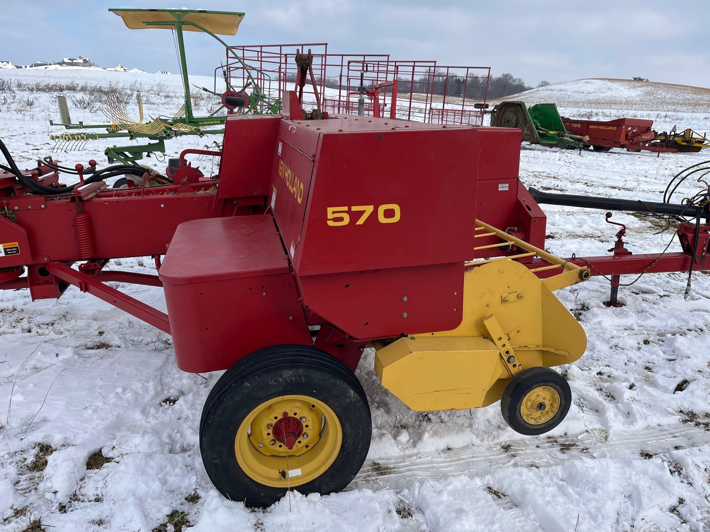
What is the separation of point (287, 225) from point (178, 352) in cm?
94

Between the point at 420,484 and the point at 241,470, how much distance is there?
1031mm

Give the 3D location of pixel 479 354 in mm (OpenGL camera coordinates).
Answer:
(712, -503, -2629)

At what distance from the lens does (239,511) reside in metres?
2.45

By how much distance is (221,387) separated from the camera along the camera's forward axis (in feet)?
7.81

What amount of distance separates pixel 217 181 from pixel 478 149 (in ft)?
10.3

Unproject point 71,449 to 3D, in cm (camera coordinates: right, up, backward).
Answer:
(-174, -113, -283)

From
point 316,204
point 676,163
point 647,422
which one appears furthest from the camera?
point 676,163

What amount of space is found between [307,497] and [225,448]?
539 mm

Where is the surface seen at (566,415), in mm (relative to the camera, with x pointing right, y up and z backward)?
(1388, -982, -3029)

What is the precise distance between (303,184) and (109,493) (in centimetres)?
203

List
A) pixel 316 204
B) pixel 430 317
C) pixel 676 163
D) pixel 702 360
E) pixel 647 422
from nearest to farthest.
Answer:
pixel 316 204 < pixel 430 317 < pixel 647 422 < pixel 702 360 < pixel 676 163

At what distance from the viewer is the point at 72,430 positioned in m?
3.02

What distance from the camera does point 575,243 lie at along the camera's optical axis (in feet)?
22.8

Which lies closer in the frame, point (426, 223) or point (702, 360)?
point (426, 223)

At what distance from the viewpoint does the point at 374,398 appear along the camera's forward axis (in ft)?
11.3

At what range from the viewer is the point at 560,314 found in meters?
2.91

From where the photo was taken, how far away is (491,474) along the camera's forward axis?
9.09ft

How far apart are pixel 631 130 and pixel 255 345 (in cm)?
1801

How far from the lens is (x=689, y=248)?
450cm

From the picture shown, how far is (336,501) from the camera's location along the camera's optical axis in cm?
254

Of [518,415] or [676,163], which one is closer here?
[518,415]

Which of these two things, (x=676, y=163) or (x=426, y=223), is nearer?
(x=426, y=223)
